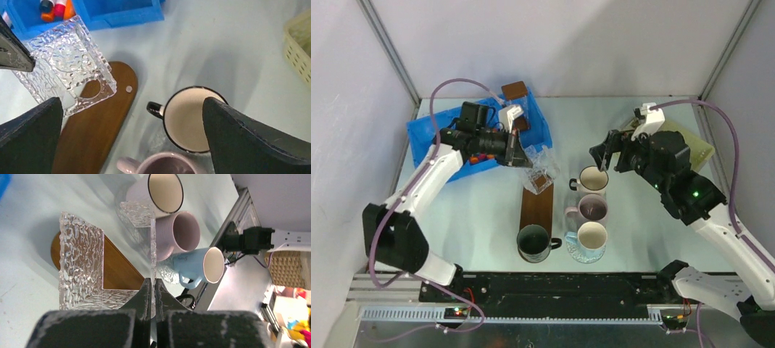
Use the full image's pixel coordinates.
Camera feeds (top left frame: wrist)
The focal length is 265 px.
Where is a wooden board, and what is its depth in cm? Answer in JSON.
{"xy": [100, 119], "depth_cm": 46.6}
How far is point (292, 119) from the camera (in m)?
0.390
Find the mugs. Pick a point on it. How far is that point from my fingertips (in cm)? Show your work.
Where the fingertips would meet: pixel (131, 101), depth ≈ 14.9 cm
Mugs: pixel (190, 119), depth ≈ 35.4 cm
Forward = object depth − fingertip depth = 35.4 − 14.9 = 20.5 cm
Right of the fingertips ≈ 7.8 cm
Down from the fingertips ≈ 4.8 cm
Distance = √(forward² + right² + down²) = √(20.5² + 7.8² + 4.8²) = 22.5 cm
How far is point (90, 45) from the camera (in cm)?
32.8
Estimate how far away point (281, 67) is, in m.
0.424
